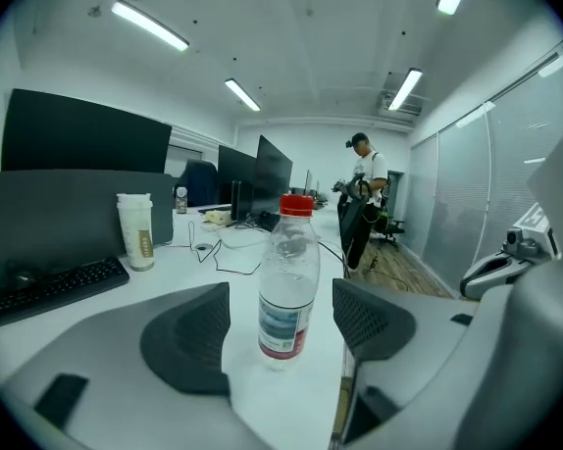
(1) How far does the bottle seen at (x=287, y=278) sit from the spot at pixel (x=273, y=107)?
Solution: 186.3 inches.
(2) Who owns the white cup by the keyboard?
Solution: I can't tell from the photo.
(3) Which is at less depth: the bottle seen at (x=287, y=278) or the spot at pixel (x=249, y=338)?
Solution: The bottle seen at (x=287, y=278).
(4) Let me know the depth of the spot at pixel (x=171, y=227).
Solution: 17.9 inches.
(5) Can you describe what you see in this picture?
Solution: A gripper's open jaws are around a clear bottle with a red cap on a white desk in an office, with monitors, a keyboard, a white cup and a standing person in the background.
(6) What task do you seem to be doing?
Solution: I seem to be about to grasp a bottle on the desk.
